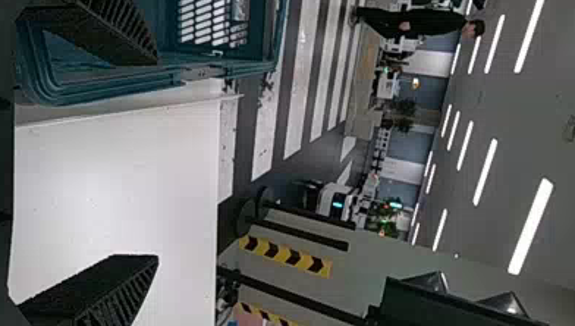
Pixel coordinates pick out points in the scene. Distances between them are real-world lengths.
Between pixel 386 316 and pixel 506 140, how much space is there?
15.378 ft

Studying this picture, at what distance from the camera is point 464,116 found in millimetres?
8752

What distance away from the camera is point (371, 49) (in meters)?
6.943

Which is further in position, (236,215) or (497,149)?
(497,149)

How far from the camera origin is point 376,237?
301.9 cm

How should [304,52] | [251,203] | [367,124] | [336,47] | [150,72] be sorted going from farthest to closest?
[367,124]
[336,47]
[304,52]
[251,203]
[150,72]

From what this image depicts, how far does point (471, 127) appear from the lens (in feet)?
24.972

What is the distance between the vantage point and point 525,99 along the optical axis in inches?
184.35

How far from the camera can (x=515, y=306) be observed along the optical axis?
162.1 centimetres

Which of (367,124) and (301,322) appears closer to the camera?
(301,322)

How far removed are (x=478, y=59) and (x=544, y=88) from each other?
503.7 cm

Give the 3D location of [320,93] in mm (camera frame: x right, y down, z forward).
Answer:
(424, -907, 4138)

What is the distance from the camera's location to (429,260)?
274.7 centimetres

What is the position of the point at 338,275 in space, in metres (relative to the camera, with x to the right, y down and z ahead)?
(0.386, 0.863, 2.457)

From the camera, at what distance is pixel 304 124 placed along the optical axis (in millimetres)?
3777

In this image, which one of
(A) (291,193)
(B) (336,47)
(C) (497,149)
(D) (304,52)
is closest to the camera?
(D) (304,52)

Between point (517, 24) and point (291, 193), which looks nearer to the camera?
point (291, 193)

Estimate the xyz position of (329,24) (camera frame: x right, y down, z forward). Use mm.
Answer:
(499, -1672, 3813)

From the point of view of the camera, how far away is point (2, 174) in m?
0.116

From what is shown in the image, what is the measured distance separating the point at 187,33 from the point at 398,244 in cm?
292.8

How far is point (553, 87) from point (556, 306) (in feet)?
9.058

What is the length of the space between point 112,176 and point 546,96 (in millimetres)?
5077

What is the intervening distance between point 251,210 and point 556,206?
3045 millimetres
